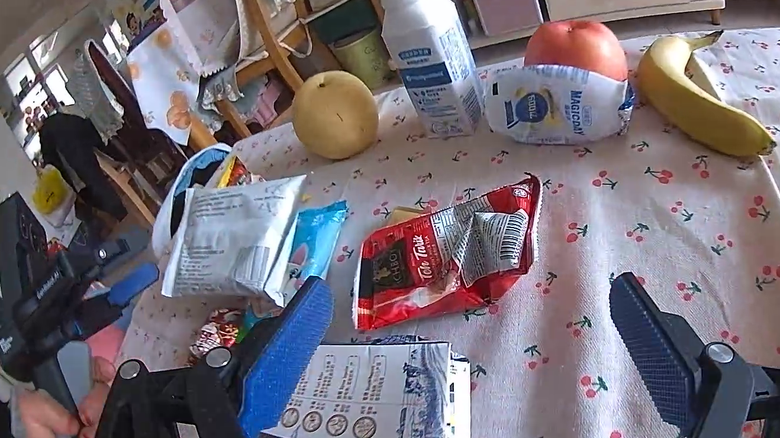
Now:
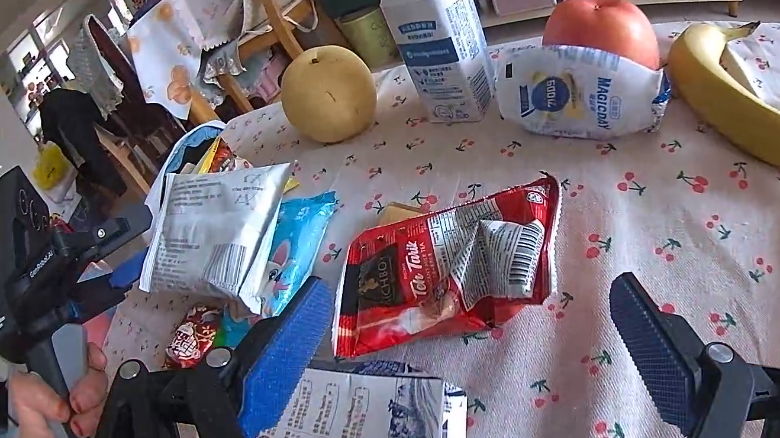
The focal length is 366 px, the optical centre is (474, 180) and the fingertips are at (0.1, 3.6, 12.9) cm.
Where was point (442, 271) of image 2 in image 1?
[445, 257]
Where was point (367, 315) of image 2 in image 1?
[382, 296]
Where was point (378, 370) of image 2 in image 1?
[393, 342]
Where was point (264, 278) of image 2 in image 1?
[285, 277]
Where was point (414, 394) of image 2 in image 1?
[425, 356]
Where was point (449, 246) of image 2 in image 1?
[449, 237]
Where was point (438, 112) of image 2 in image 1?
[435, 128]
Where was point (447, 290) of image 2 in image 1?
[449, 270]
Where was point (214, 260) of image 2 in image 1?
[240, 261]
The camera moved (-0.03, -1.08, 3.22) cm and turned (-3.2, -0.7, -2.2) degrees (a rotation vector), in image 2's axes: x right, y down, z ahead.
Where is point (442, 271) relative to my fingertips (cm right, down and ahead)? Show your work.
Same point in image 1: (445, 257)
Lens distortion: small
With the camera's turn undone = (445, 257) rotated by (3.2, 0.7, 2.2) degrees = (447, 235)
Parallax in y = 235 - 271 = -36 px
Pixels from centre = 235 - 180 = 55 px
Depth = (focal length · move down - pixels from centre · move ahead) / parallax = (366 · (-1.08) - 55 · 3.22) / (-36) = (-395.28 - 177.1) / (-36) = -572.38 / (-36) = 15.9 cm
Right of the camera = (x - centre x) · depth / focal length = (442 - 474) · 15.9 / 366 = -1.4 cm
Down from the camera = (y - centre y) · depth / focal length = (271 - 180) · 15.9 / 366 = 4.0 cm
Offset = (right, down, depth) - fingertips = (-1.4, 4.0, 15.9) - (0.1, 3.6, 12.9) = (-1.5, 0.4, 3.0) cm
Between the fingers? no
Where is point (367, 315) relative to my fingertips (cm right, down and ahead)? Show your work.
Same point in image 1: (382, 296)
Lens distortion: too large to triangulate
Depth ≈ 14.1 cm
Right of the camera ≈ -4.5 cm
Down from the camera ≈ 5.7 cm
Offset = (right, down, depth) - fingertips = (-4.5, 5.7, 14.1) - (0.1, 3.6, 12.9) = (-4.6, 2.1, 1.2) cm
Between the fingers? no
